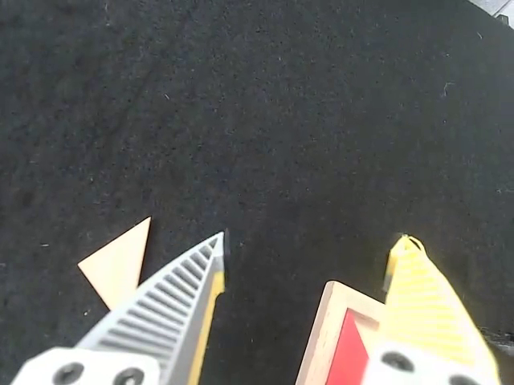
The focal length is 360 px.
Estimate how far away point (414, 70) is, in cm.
25.7
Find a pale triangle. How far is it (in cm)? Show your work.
Position in the image: (121, 260)
Edge pixels: (113, 240), (138, 279)
Size in the image = sqrt((138 - 113)^2 + (279 - 240)^2) = 46 px
Real size ≈ 2.0 cm
Depth = focal length * real size / size in the image = 360 * 2.0 / 46 = 15.7 cm
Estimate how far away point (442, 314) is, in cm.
9.3
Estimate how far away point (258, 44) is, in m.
0.221
